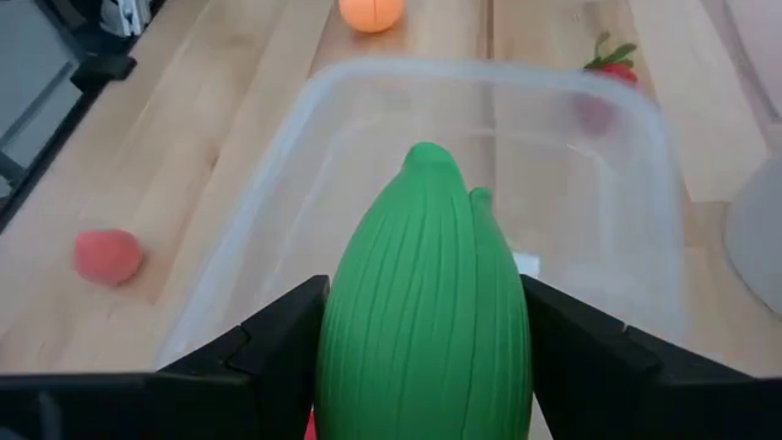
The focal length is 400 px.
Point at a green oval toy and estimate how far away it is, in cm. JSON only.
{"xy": [424, 366], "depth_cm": 7.1}
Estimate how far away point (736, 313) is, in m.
0.165
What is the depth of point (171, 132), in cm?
29.5
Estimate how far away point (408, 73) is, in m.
0.280
